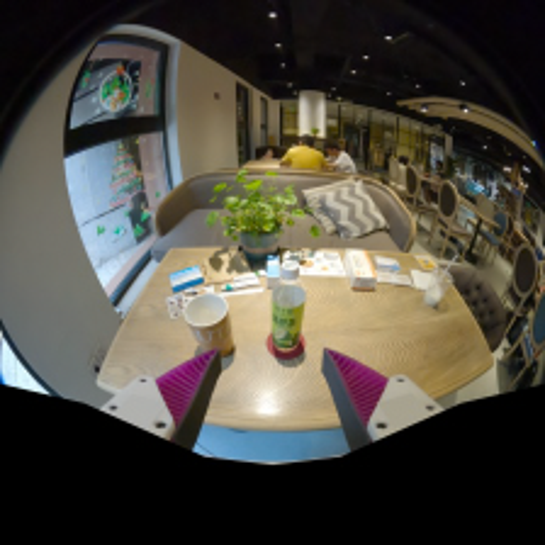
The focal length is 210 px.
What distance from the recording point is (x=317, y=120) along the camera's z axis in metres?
4.118

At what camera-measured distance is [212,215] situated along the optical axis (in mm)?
593

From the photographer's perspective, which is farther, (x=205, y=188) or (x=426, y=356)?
(x=205, y=188)

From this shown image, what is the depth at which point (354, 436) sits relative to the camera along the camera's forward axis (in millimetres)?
66

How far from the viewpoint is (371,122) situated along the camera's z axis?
4413 mm

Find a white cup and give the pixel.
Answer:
(210,319)

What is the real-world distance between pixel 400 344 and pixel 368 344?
9.3 centimetres

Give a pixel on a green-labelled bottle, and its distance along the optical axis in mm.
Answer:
[288, 315], 366 mm

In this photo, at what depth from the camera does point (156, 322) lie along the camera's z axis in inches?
20.03

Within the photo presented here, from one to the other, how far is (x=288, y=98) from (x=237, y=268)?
229.03 inches

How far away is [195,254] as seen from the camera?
0.784 meters

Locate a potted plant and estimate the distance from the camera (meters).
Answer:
(259, 215), 0.620 meters

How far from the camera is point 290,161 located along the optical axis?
223.9 centimetres

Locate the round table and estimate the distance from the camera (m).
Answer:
(366, 341), 0.468 m

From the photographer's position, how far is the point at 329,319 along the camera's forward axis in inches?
20.88

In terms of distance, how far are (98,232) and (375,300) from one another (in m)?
1.428

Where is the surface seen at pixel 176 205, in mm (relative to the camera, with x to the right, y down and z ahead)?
(-723, -488, 1407)

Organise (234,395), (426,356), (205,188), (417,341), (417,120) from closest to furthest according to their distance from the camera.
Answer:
(234,395)
(426,356)
(417,341)
(205,188)
(417,120)

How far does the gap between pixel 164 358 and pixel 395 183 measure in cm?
431.7

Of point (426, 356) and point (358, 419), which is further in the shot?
point (426, 356)

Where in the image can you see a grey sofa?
[220,200]

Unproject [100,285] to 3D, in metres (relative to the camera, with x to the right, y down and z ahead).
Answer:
(-0.895, 0.075, 0.820)
